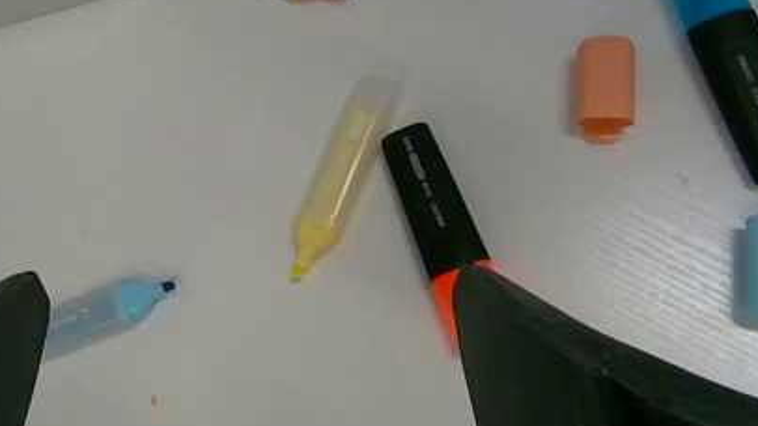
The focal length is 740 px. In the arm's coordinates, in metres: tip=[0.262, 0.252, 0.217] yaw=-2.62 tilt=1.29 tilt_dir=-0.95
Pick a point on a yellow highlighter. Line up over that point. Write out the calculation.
Yellow highlighter: at (342, 169)
Where the gripper would land: (406, 398)
Error right in the image ≈ -0.019 m
Error up in the image ≈ 0.103 m
Image right, in the arm's axes = (cos(yaw), sin(yaw)) = (cos(-2.62), sin(-2.62)) = (-0.867, -0.498)
Image up, in the arm's axes = (-sin(yaw), cos(yaw)) = (0.498, -0.867)
Move = error right × image right + error up × image up = -0.019 × (-0.867, -0.498) + 0.103 × (0.498, -0.867) = (0.068, -0.080) m
Goal = tip + move = (0.262, 0.252) + (0.068, -0.080) = (0.330, 0.172) m
Length of the move = √(0.068² + (-0.080)²) = 0.105 m
Lined up before moving (within 0.02 m)? 0.105 ≥ 0.02, so no
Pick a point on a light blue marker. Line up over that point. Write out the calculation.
Light blue marker: at (103, 314)
Where the gripper would land: (406, 398)
Error right in the image ≈ -0.143 m
Error up in the image ≈ 0.045 m
Image right, in the arm's axes = (cos(yaw), sin(yaw)) = (cos(-2.62), sin(-2.62)) = (-0.867, -0.498)
Image up, in the arm's axes = (-sin(yaw), cos(yaw)) = (0.498, -0.867)
Move = error right × image right + error up × image up = -0.143 × (-0.867, -0.498) + 0.045 × (0.498, -0.867) = (0.146, 0.032) m
Goal = tip + move = (0.262, 0.252) + (0.146, 0.032) = (0.408, 0.284) m
Length of the move = √(0.146² + 0.032²) = 0.149 m
Lined up before moving (within 0.02 m)? 0.149 ≥ 0.02, so no
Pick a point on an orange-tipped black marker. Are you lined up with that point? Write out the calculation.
Orange-tipped black marker: at (430, 206)
Where the gripper would land: (406, 398)
Error right in the image ≈ 0.020 m
Error up in the image ≈ 0.079 m
Image right, in the arm's axes = (cos(yaw), sin(yaw)) = (cos(-2.62), sin(-2.62)) = (-0.867, -0.498)
Image up, in the arm's axes = (-sin(yaw), cos(yaw)) = (0.498, -0.867)
Move = error right × image right + error up × image up = 0.020 × (-0.867, -0.498) + 0.079 × (0.498, -0.867) = (0.022, -0.078) m
Goal = tip + move = (0.262, 0.252) + (0.022, -0.078) = (0.284, 0.174) m
Length of the move = √(0.022² + (-0.078)²) = 0.081 m
Lined up (within 0.02 m)? 0.081 ≥ 0.02, so no
